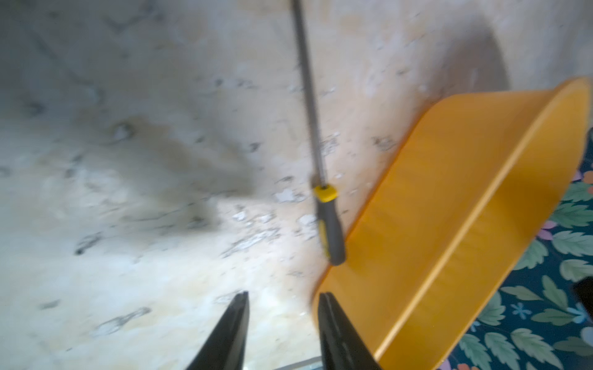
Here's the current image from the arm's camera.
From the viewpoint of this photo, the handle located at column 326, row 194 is 137 millimetres away.
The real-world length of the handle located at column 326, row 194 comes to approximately 58 millimetres.
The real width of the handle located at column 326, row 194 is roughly 16 millimetres.
